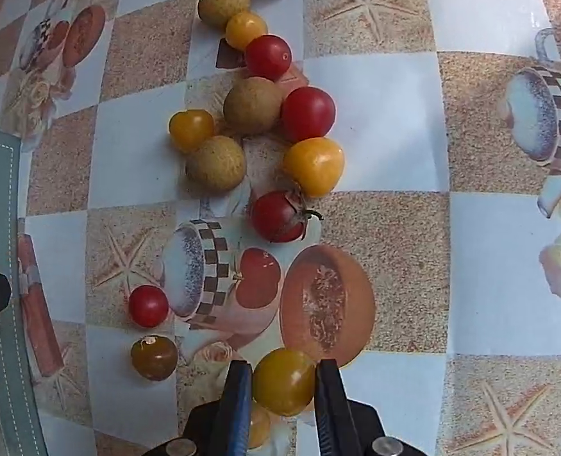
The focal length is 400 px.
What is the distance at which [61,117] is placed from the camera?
0.731 ft

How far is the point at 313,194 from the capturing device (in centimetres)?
15.2

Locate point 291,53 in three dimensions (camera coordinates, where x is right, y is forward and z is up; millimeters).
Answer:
(5, 167, 79)

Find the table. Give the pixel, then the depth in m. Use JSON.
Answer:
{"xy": [386, 120], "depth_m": 0.159}

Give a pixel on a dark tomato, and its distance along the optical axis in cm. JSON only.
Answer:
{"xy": [154, 358], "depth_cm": 16.3}

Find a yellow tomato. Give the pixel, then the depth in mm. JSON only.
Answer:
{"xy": [283, 382], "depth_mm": 110}

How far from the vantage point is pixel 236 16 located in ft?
0.552

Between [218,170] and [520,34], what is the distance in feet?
0.501

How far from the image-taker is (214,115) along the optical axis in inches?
7.29

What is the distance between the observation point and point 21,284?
0.220 m

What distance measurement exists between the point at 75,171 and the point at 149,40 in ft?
0.292

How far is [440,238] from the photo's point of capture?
148mm

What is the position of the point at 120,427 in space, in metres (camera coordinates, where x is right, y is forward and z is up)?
(-0.090, 0.186, -0.108)

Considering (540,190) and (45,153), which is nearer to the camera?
(540,190)

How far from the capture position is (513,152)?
14.1 cm

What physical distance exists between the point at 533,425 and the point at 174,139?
20.3 cm

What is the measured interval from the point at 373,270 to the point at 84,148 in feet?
0.578

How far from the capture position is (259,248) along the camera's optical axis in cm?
17.1

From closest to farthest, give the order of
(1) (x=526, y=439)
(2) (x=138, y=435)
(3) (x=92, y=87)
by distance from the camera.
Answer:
(1) (x=526, y=439), (2) (x=138, y=435), (3) (x=92, y=87)

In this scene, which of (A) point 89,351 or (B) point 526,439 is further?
(A) point 89,351
